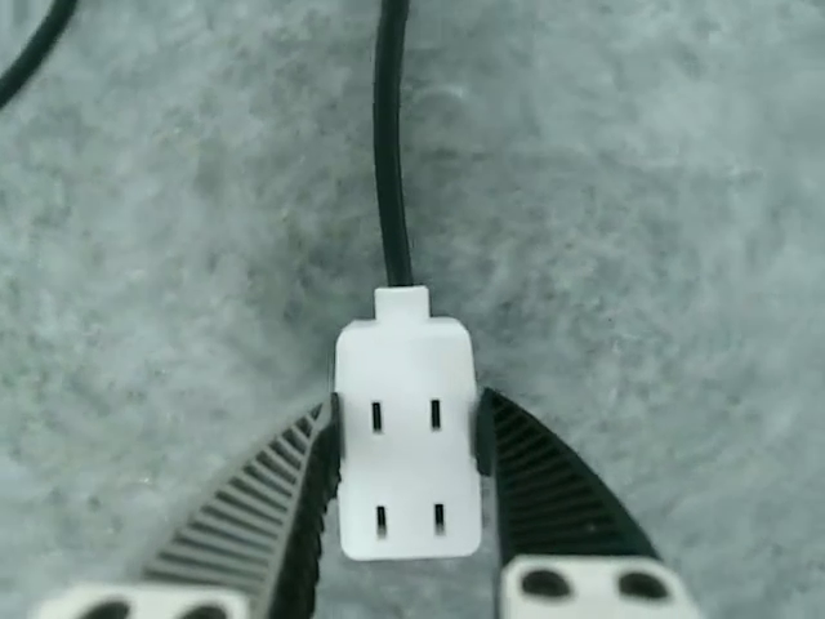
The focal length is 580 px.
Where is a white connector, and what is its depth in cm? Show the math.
Position in the image: (405, 370)
Endpoints: (402, 288), (411, 557)
Apparent size = sqrt((411 - 402)**2 + (557 - 288)**2) = 269 px
Physical size ~ 5.5 cm
Distance from the camera = focal length * physical size / apparent size = 580 * 5.5 / 269 = 11.9 cm
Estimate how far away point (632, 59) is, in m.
0.126
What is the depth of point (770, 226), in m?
0.129
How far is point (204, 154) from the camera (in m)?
0.131
